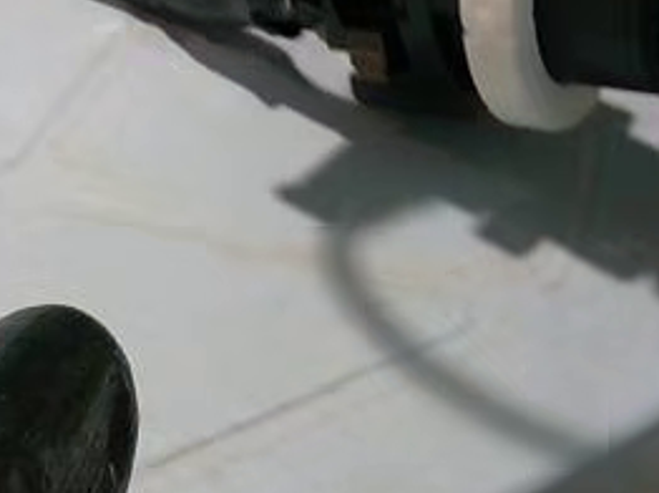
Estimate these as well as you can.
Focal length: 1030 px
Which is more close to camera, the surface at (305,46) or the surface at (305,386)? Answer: the surface at (305,386)
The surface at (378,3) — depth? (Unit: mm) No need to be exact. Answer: around 192 millimeters
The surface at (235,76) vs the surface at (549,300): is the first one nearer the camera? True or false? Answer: false
